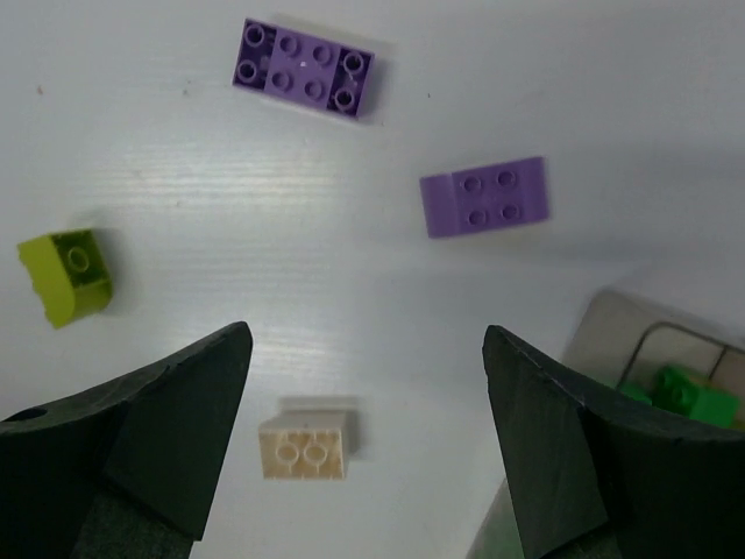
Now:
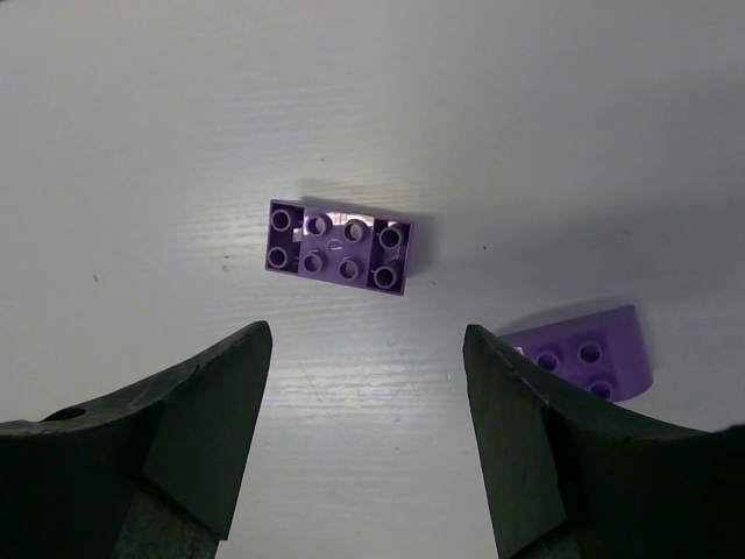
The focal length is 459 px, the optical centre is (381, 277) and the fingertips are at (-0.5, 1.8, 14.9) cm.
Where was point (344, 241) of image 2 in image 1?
[311, 61]
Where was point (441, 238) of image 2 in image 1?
[393, 81]
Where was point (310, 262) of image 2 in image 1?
[277, 79]
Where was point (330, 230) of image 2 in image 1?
[299, 49]
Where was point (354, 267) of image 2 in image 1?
[318, 86]
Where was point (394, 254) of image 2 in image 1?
[354, 79]
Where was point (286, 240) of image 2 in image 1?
[257, 56]
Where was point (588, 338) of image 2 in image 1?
[505, 169]
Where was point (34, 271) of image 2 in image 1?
out of view
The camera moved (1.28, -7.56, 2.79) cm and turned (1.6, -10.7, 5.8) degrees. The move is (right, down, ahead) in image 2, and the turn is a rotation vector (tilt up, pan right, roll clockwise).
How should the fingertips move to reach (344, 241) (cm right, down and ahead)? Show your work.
Match in image 1: (311, 61)
Lens distortion: small
Without the rotation = (311, 61) rotated by (-1.6, 10.7, -5.8) degrees = (377, 83)
Disparity in y = 83 - 241 = -158 px
Pixels from centre = 83 - 277 = -194 px
Depth = (focal length * move down - pixels from centre * move ahead) / disparity = (459 * (-7.56) - (-194) * 2.79) / (-158) = (-3470.04 - (-541.26)) / (-158) = -2928.78 / (-158) = 18.5 cm
Right of the camera = (x - centre x) * depth / focal length = (344 - 381) * 18.5 / 459 = -1.5 cm
Down from the camera = (y - centre y) * depth / focal length = (241 - 277) * 18.5 / 459 = -1.5 cm
From the fingertips = (right, down, depth) - fingertips = (-1.5, -1.5, 18.5) - (-0.5, 1.8, 14.9) = (-1.0, -3.3, 3.6) cm
Would closing now pinch that exact spot? no
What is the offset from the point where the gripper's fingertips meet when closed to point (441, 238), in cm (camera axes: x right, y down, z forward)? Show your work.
Match in image 1: (393, 81)
Lens distortion: small
Without the rotation = (393, 81) rotated by (-1.6, 10.7, -5.8) degrees = (460, 88)
Disparity in y = 88 - 238 = -150 px
Pixels from centre = 88 - 277 = -189 px
Depth = (focal length * move down - pixels from centre * move ahead) / disparity = (459 * (-7.56) - (-189) * 2.79) / (-150) = (-3470.04 - (-527.31)) / (-150) = -2942.73 / (-150) = 19.6 cm
Right of the camera = (x - centre x) * depth / focal length = (441 - 381) * 19.6 / 459 = 2.6 cm
Down from the camera = (y - centre y) * depth / focal length = (238 - 277) * 19.6 / 459 = -1.7 cm
From the fingertips = (right, down, depth) - fingertips = (2.6, -1.7, 19.6) - (-0.5, 1.8, 14.9) = (3.1, -3.5, 4.7) cm
Would closing now pinch that exact spot? no
